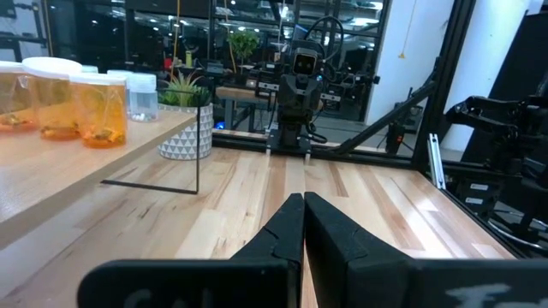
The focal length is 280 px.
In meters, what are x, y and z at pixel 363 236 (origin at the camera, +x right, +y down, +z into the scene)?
(0.022, 0.020, 0.069)

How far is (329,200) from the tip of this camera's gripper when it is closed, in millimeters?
441

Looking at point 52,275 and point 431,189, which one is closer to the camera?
point 52,275

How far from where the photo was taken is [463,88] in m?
3.268

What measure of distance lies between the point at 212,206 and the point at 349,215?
0.239m

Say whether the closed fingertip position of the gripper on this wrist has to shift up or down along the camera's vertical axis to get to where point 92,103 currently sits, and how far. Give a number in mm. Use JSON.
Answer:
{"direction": "up", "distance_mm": 68}

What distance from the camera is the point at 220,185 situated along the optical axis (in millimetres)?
545

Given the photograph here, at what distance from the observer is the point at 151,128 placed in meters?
0.346

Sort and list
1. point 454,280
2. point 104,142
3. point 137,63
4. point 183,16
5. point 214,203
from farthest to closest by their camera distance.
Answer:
point 137,63, point 183,16, point 214,203, point 104,142, point 454,280

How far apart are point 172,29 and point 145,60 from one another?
513 mm

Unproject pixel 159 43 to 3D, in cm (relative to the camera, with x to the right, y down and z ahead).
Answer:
(-140.6, -137.4, 331.4)

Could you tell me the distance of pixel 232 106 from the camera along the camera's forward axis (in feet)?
7.415

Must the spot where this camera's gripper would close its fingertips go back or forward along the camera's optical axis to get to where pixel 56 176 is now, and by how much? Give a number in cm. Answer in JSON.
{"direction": "forward", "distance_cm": 9.5}

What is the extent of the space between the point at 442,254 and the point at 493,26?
11.797 feet

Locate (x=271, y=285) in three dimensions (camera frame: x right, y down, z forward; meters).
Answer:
(-0.001, 0.017, 0.036)

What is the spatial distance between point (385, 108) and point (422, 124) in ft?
11.166

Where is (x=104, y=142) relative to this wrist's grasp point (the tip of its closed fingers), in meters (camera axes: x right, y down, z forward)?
(-0.177, -0.034, 0.158)

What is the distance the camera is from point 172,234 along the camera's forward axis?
0.386 m

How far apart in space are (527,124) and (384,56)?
11.316 feet

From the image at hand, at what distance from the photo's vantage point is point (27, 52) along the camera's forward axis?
2944 millimetres

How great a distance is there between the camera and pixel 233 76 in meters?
2.378

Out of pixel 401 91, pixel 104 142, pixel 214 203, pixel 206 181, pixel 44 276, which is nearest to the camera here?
pixel 104 142

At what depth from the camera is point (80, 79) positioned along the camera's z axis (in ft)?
0.801

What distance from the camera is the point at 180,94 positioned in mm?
619

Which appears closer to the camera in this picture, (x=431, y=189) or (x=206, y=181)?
(x=206, y=181)

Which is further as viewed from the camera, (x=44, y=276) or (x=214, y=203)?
(x=214, y=203)

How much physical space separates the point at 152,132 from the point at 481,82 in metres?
3.729
